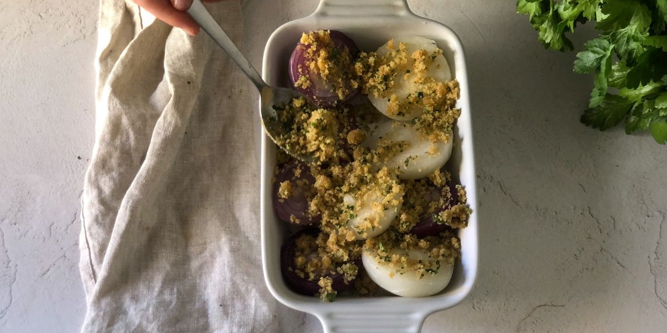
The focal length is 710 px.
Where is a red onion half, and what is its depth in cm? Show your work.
Position in the image: (317, 80)
Endpoints: (312, 100), (336, 30)
Size in the image = √((336 − 312)² + (100 − 30)²) = 74 px
True size ≈ 5.9 cm
Depth = focal length × true size / size in the image = 710 × 5.9 / 74 = 56.6 cm
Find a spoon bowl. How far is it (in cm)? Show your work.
Position in the image: (273, 116)
Endpoints: (269, 86), (292, 156)
Size in the image = √((292 − 269)² + (156 − 86)²) = 74 px
True size ≈ 5.9 cm
Depth = focal length × true size / size in the image = 710 × 5.9 / 74 = 56.6 cm
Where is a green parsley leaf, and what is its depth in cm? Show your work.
Position in the image: (607, 112)
Endpoints: (583, 123), (631, 102)
Size in the image = √((631 − 583)² + (123 − 102)²) = 52 px
True size ≈ 4.5 cm
Depth = focal length × true size / size in the image = 710 × 4.5 / 52 = 61.4 cm
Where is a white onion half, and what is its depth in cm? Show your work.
Position in the image: (407, 278)
Endpoints: (363, 267), (448, 283)
Size in the image = √((448 − 363)² + (283 − 267)²) = 86 px
True size ≈ 6.6 cm
Depth = focal length × true size / size in the image = 710 × 6.6 / 86 = 54.5 cm
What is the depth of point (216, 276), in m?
0.613
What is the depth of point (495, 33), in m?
0.643
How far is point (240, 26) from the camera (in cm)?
65.0
